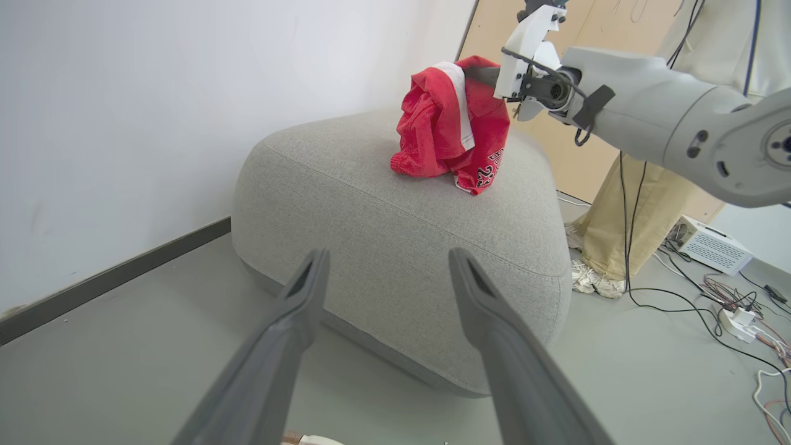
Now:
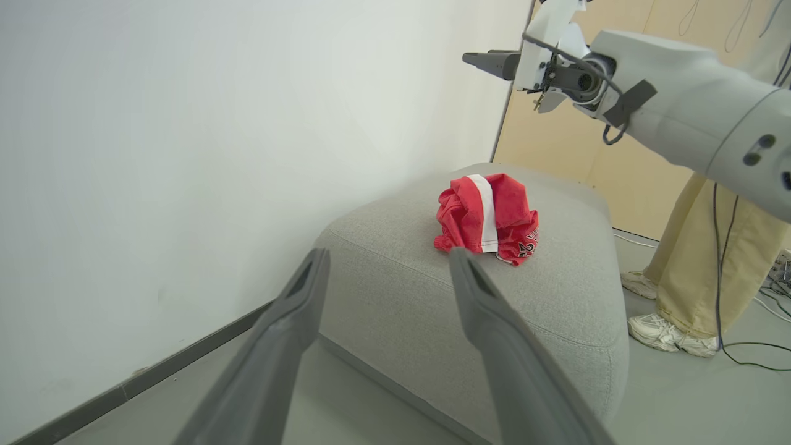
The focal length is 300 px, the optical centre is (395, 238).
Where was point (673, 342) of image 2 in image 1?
[590, 284]
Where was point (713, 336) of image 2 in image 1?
[623, 279]
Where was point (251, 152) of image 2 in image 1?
[158, 34]
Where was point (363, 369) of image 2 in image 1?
hidden
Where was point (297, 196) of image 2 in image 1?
[222, 106]
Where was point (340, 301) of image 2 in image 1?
[277, 229]
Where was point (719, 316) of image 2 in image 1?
[627, 262]
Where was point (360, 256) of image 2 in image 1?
[302, 175]
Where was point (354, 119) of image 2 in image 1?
[297, 18]
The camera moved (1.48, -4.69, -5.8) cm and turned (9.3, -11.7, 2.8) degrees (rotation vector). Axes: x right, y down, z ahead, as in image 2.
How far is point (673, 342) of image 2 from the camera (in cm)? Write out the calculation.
In image 1: (590, 284)
Lens distortion: too large to triangulate
Estimated depth: about 89.1 cm
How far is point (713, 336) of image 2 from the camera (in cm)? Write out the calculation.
In image 1: (623, 279)
Lens distortion: too large to triangulate
Estimated depth: about 85.5 cm
